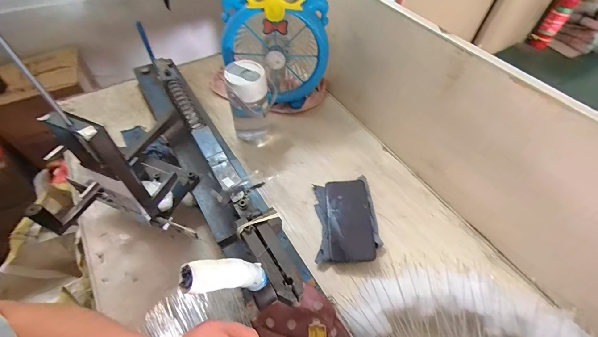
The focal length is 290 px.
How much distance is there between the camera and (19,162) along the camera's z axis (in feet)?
3.00

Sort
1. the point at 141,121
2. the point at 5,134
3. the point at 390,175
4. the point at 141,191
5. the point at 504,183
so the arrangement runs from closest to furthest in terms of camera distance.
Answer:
1. the point at 141,191
2. the point at 504,183
3. the point at 390,175
4. the point at 141,121
5. the point at 5,134

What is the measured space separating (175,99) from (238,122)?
161 mm

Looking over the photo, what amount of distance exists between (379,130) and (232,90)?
1.123ft

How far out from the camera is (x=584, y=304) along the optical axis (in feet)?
1.37

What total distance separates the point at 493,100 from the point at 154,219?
0.55 metres

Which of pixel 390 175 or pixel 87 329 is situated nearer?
pixel 87 329

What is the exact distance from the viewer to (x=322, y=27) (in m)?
0.61

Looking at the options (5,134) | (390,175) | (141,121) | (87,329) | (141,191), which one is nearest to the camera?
(87,329)

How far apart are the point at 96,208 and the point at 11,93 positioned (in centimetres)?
63.4

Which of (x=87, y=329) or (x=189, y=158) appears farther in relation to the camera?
(x=189, y=158)

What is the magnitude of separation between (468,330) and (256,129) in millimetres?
527

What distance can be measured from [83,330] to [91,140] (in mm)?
184

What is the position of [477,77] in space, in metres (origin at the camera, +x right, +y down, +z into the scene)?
(0.274, -0.140, 0.452)

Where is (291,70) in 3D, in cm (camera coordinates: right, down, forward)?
(-1.9, -25.4, 76.6)

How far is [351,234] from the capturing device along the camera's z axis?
516 mm

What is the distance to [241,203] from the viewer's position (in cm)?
38.5

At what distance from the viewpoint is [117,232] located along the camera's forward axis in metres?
0.53

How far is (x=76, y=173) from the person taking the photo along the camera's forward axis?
26.95 inches

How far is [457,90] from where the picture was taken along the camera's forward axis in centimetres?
49.4

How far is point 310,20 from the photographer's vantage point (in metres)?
0.59

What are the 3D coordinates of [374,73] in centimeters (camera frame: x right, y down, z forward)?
(16.6, -20.9, 64.9)

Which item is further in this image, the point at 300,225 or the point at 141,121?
the point at 141,121
